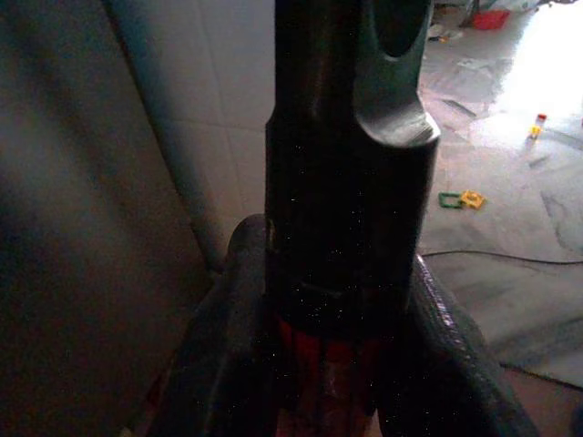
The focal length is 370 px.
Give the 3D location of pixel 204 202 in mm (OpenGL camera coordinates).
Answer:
(-207, 41, -873)

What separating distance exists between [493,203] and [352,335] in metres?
1.323

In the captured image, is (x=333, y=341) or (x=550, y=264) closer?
(x=333, y=341)

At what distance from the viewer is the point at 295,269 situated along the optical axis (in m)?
0.059

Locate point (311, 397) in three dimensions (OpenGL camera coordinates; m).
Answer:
(0.004, -0.033, -0.070)

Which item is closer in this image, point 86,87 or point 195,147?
point 86,87

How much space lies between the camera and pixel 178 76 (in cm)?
65.6

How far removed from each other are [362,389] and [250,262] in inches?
1.25

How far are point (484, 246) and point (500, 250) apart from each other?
4.4cm

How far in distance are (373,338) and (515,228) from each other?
125.4 centimetres

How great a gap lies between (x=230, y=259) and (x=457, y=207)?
1.264 metres

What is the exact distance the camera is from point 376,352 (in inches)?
2.51

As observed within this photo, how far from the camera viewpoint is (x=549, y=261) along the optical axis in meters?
1.023

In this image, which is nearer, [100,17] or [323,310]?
[323,310]

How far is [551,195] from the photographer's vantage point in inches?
48.13

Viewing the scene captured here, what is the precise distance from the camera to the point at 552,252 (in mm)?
1047

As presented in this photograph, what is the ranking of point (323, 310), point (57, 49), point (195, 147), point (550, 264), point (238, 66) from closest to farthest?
1. point (323, 310)
2. point (57, 49)
3. point (238, 66)
4. point (195, 147)
5. point (550, 264)

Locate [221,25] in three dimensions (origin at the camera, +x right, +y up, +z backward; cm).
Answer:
(-10.6, 29.1, -55.2)

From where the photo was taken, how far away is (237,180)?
773 millimetres

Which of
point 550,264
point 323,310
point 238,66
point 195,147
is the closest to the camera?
point 323,310

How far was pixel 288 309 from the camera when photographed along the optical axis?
63mm

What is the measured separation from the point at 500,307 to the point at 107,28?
3.317 ft

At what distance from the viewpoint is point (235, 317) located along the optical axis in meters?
0.061
